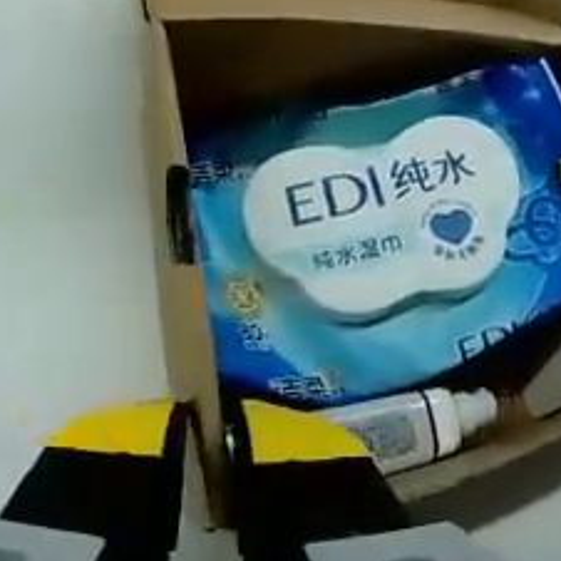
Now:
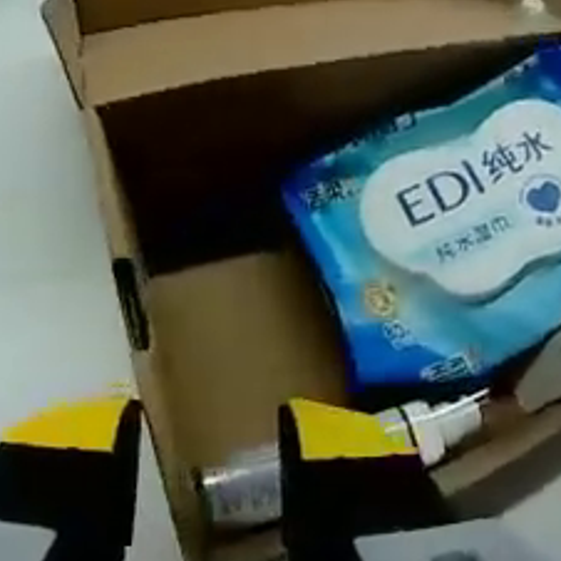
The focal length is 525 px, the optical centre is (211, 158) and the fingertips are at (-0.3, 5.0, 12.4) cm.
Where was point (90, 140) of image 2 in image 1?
[148, 59]
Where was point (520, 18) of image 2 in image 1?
out of view
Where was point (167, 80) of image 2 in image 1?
[240, 10]
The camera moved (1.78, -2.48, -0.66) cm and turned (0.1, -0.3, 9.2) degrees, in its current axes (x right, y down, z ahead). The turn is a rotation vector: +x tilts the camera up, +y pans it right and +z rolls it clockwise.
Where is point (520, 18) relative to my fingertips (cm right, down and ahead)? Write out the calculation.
Match in image 1: out of view, so can't triangulate
Estimated depth ≈ 25.8 cm
Right of the camera ≈ 17.8 cm
Down from the camera ≈ -8.1 cm
From the fingertips = (right, down, depth) - fingertips = (17.8, -8.1, 25.8) - (-0.3, 5.0, 12.4) = (18.1, -13.1, 13.4) cm
If I closed now, would that point be between the fingertips? no
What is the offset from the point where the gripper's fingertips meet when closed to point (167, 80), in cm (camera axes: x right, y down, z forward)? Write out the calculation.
Match in image 1: (240, 10)
Lens distortion: small
With the camera's turn undone = (240, 10) rotated by (-0.1, 0.3, -9.2) degrees = (219, 8)
Shift in y = 8 - 80 = -72 px
Pixels from centre = 8 - 158 = -150 px
Depth = (focal length * move down - pixels from centre * move ahead) / shift = (525 * (-2.48) - (-150) * (-0.66)) / (-72) = (-1302 - 99) / (-72) = -1401 / (-72) = 19.5 cm
Right of the camera = (x - centre x) * depth / focal length = (167 - 211) * 19.5 / 525 = -1.6 cm
Down from the camera = (y - centre y) * depth / focal length = (80 - 158) * 19.5 / 525 = -2.9 cm
From the fingertips = (right, down, depth) - fingertips = (-1.6, -2.9, 19.5) - (-0.3, 5.0, 12.4) = (-1.3, -7.9, 7.1) cm
If I closed now, would that point be between the fingertips? no
